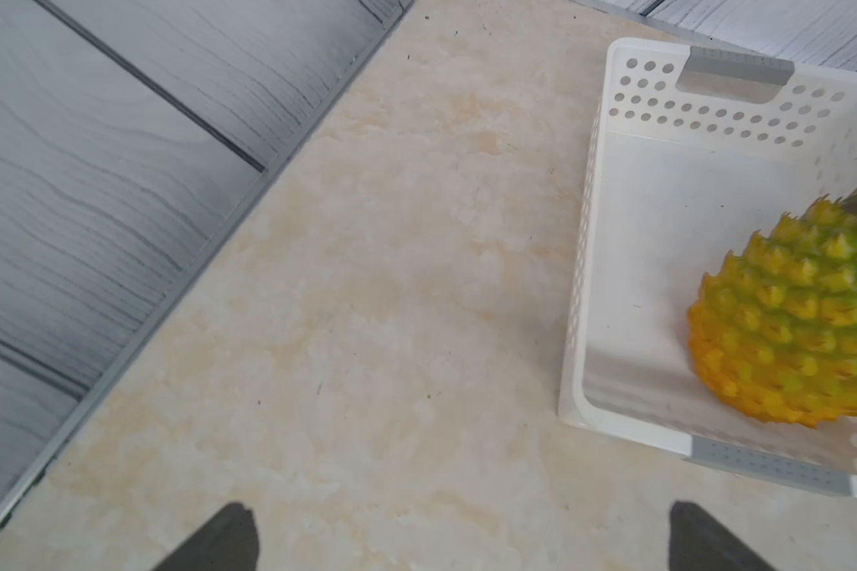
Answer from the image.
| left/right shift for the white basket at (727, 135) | 243 millimetres right |
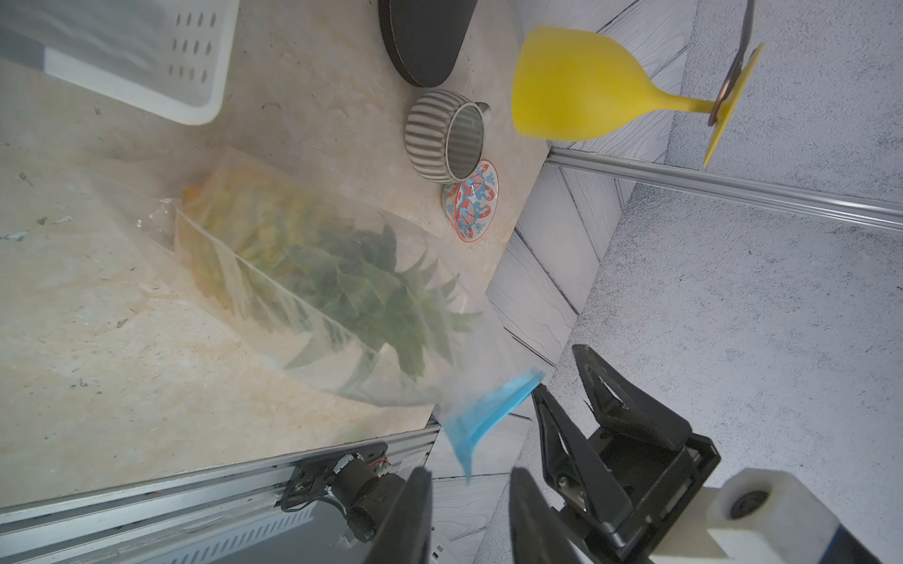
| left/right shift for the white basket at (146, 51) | 210 millimetres left |
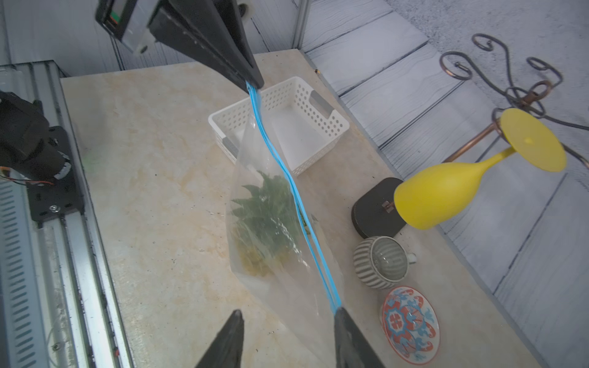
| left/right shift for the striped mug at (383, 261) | 180 millimetres right |
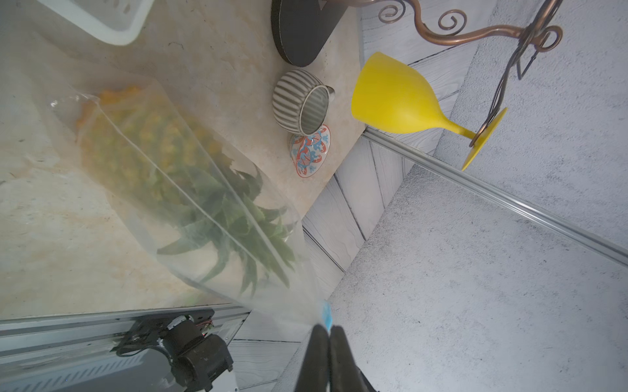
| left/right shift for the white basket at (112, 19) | 152 millimetres left |
